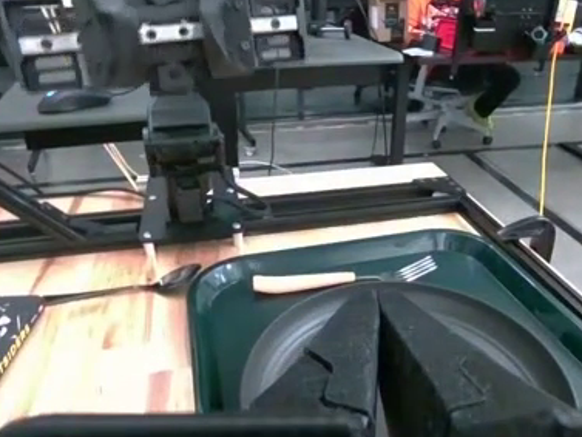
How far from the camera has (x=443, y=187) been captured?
28.00 inches

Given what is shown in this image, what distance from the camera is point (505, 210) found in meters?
2.426

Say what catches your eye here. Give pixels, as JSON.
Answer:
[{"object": "pale fork", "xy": [340, 278]}]

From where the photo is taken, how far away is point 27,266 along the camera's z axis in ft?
1.951

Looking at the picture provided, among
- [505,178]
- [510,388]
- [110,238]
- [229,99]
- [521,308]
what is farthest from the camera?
[505,178]

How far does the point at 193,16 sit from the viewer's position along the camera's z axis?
1.074 ft

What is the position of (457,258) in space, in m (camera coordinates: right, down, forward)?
(0.197, 0.047, 0.572)

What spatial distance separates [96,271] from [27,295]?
0.078 m

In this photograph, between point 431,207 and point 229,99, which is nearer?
point 431,207

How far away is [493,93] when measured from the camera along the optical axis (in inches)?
125.83

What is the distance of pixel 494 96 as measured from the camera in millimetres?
3199

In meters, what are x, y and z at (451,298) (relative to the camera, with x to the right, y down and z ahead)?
(0.153, 0.076, 0.463)

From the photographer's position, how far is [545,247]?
597 millimetres

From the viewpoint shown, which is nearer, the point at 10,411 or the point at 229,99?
the point at 10,411

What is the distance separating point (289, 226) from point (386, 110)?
3.028 m

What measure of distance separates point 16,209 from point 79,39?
0.350 m

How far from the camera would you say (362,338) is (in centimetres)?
7.7

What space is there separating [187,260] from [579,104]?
14.427 feet
